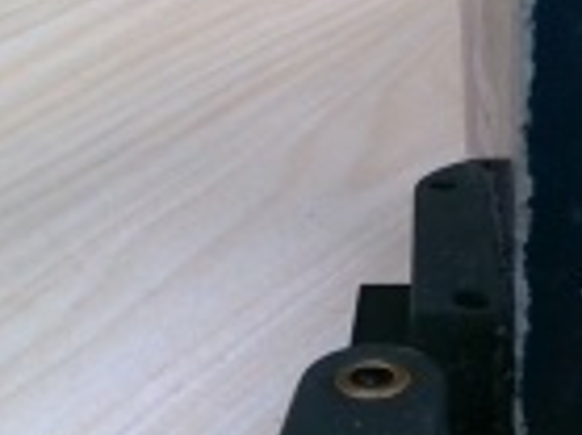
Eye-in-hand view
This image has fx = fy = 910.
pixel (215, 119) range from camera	298 millimetres
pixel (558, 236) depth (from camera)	61 millimetres
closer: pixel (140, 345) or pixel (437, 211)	Pixel (437, 211)
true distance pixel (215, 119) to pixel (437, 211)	202 millimetres
